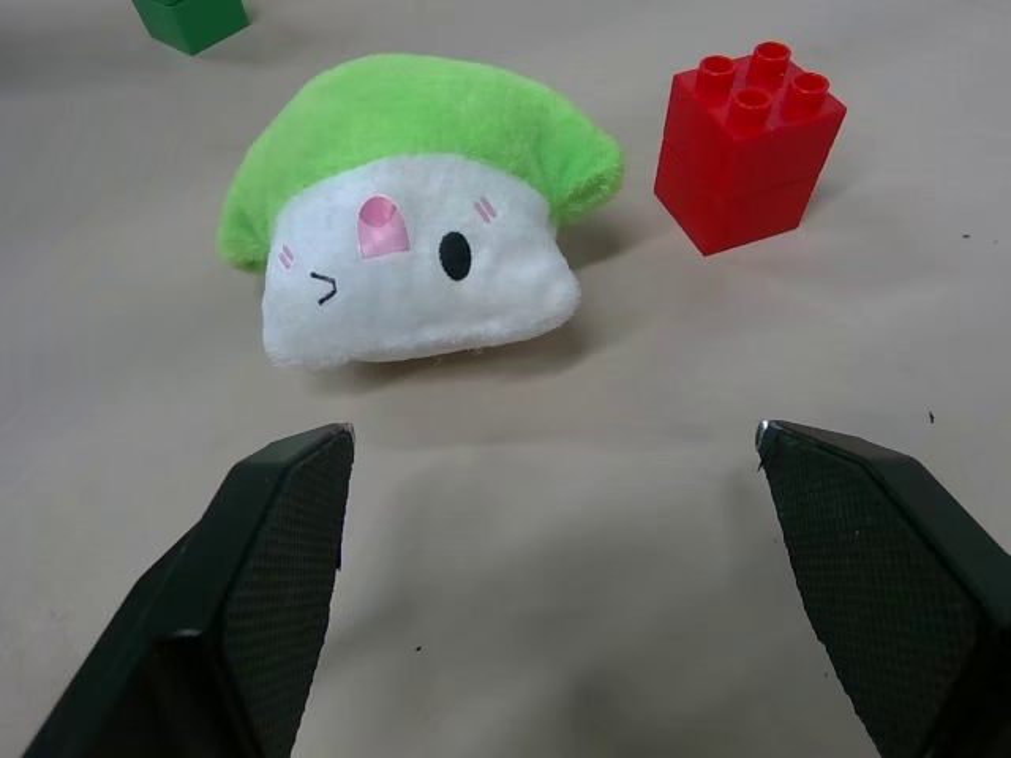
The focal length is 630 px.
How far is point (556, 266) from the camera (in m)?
0.134
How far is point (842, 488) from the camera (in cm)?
7.9
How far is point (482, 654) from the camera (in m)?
0.109
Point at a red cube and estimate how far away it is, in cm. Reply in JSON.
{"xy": [747, 142], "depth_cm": 15.1}
